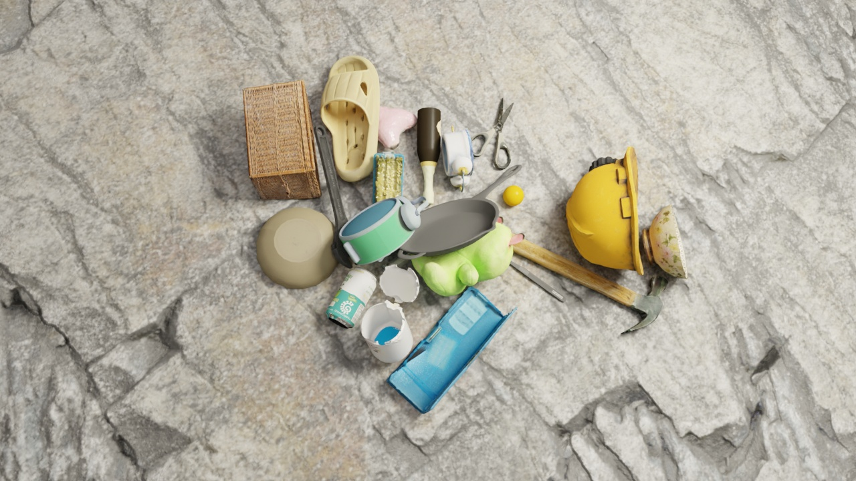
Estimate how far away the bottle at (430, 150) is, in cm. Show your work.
Edges: (430, 107), (428, 204)
True span ≈ 18.7 cm
Apparent span = √((430 − 428)² + (204 − 107)²) = 97 px
Focal length ≈ 610 px
Distance = focal length × true span / apparent span = 610 × 18.7 / 97 = 117.6 cm
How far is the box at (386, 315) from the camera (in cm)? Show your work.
Edges: (395, 265), (384, 362)
True span ≈ 16.5 cm
Apparent span = √((395 − 384)² + (362 − 265)²) = 98 px
Distance = focal length × true span / apparent span = 610 × 16.5 / 98 = 102.7 cm
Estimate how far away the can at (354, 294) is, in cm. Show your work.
Edges: (367, 270), (336, 324)
True span ≈ 10.9 cm
Apparent span = √((367 − 336)² + (324 − 270)²) = 62 px
Distance = focal length × true span / apparent span = 610 × 10.9 / 62 = 107.2 cm
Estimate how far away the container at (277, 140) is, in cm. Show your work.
Edges: (273, 83), (287, 199)
True span ≈ 21.2 cm
Apparent span = √((287 − 273)² + (199 − 83)²) = 117 px
Distance = focal length × true span / apparent span = 610 × 21.2 / 117 = 110.5 cm
